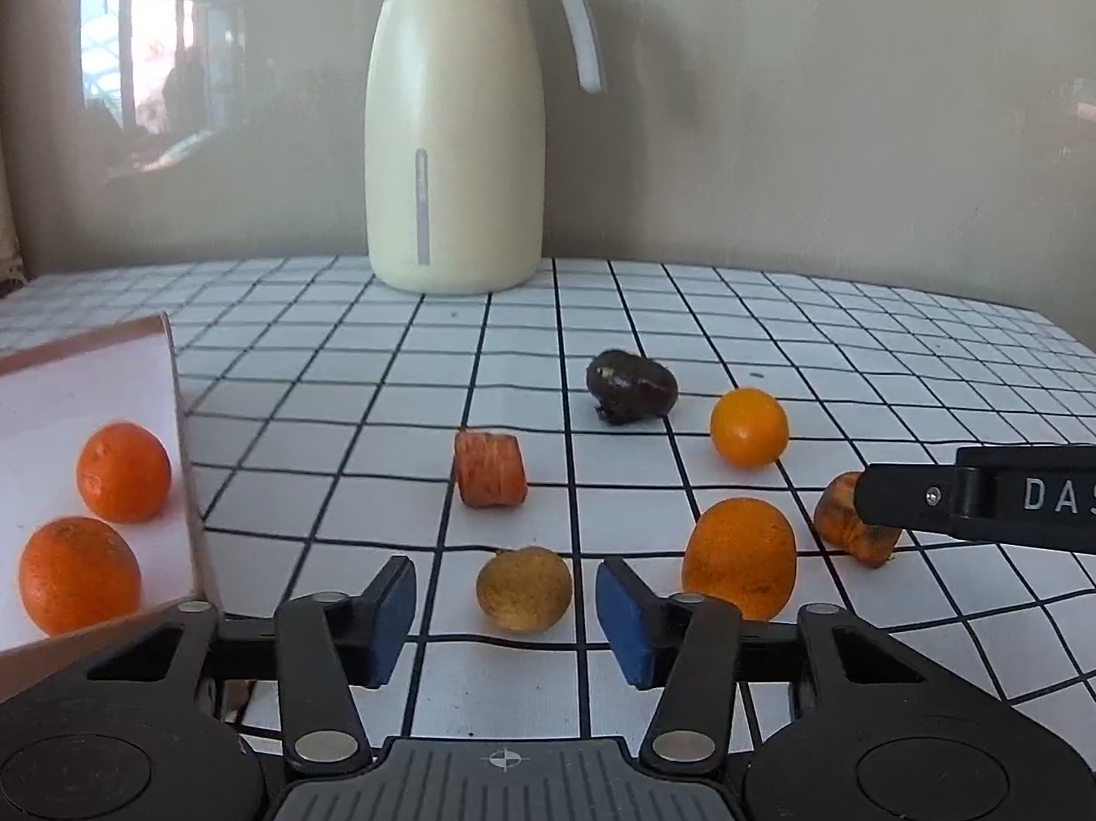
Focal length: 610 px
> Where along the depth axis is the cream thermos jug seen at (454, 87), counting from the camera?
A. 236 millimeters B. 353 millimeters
B. 353 millimeters
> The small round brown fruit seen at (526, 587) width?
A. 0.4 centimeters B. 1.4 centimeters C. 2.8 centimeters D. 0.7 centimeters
C. 2.8 centimeters
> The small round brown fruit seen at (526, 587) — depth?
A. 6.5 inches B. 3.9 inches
A. 6.5 inches
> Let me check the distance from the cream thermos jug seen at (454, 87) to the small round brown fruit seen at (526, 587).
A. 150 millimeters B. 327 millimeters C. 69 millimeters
B. 327 millimeters
